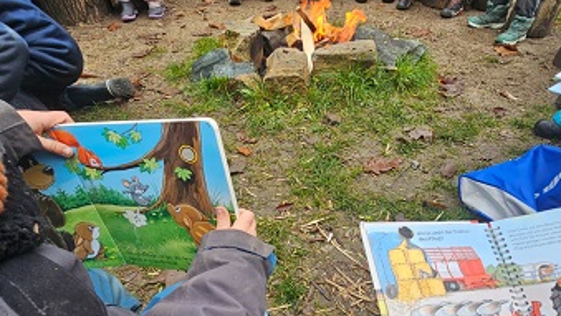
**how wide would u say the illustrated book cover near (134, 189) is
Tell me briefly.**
Roughly 0.28 m.

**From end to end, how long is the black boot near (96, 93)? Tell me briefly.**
Approximately 0.21 m.

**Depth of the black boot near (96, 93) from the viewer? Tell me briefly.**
Approximately 1.62 m.

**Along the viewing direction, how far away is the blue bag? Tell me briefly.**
Estimated at 1.21 m.

